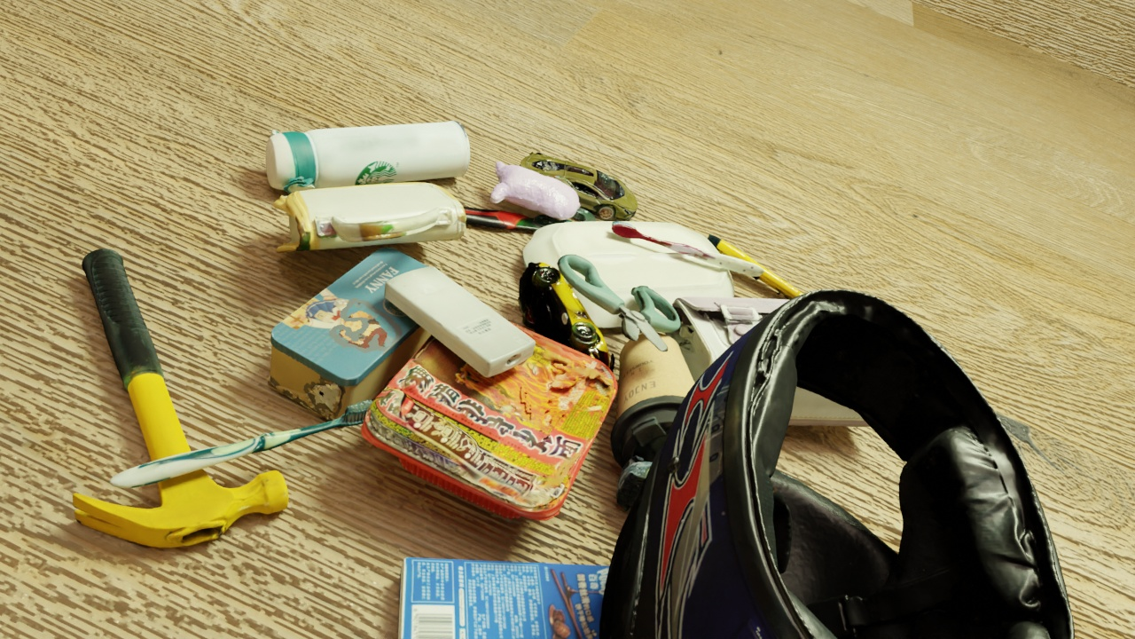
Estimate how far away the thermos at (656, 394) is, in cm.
72.9
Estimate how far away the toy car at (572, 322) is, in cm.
78.2
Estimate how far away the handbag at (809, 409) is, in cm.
81.4
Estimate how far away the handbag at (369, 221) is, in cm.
76.2
